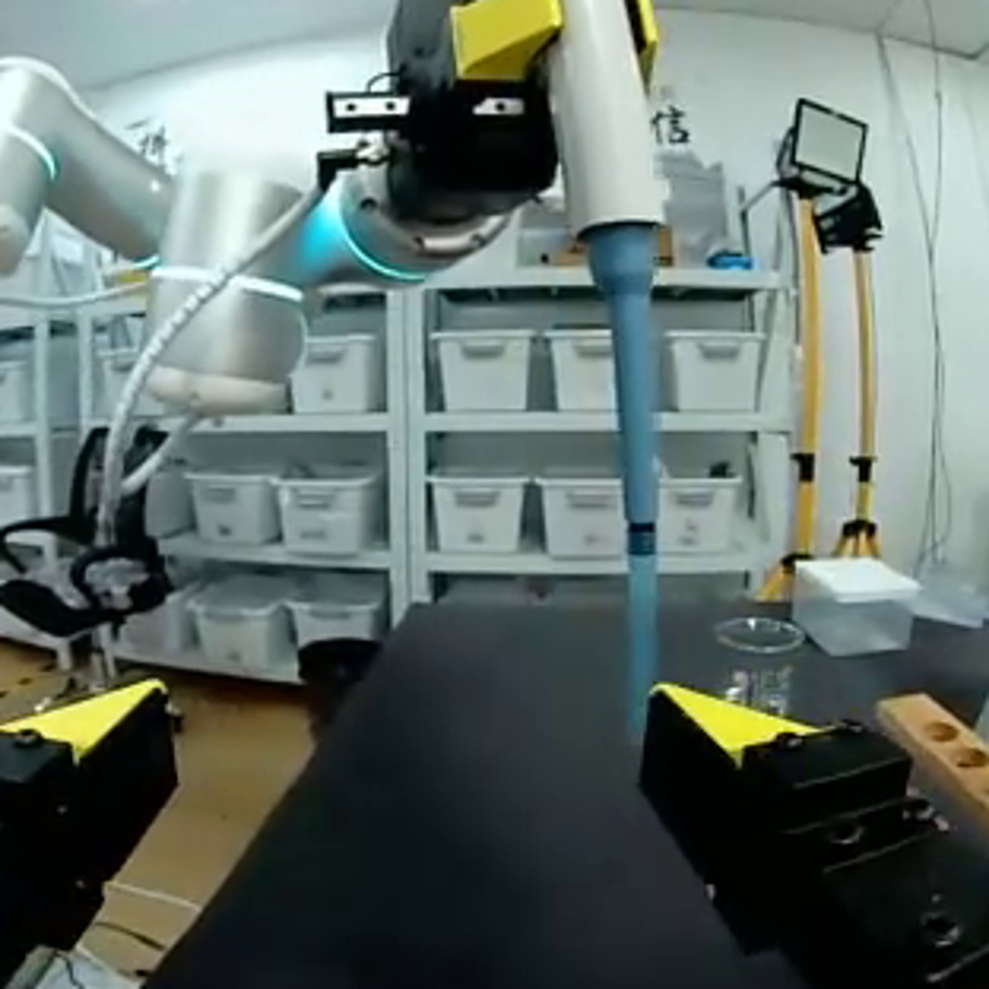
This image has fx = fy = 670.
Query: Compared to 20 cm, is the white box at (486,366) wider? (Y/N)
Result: Y
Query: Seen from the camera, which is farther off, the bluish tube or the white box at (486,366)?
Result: the white box
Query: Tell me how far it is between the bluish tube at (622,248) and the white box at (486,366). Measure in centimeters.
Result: 177.1 cm
